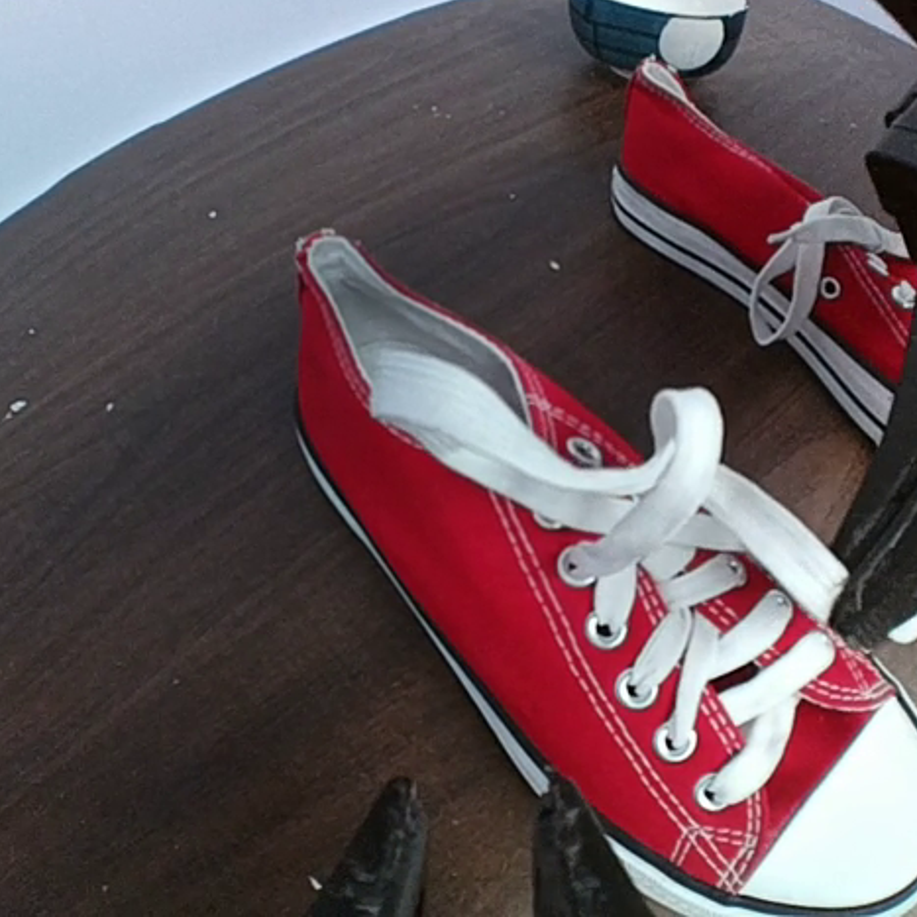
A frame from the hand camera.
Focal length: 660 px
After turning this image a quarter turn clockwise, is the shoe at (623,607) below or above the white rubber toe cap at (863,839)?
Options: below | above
above
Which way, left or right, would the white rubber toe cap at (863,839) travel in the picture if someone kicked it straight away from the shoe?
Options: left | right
right
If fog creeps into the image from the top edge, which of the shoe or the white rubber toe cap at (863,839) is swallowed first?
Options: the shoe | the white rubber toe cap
the shoe
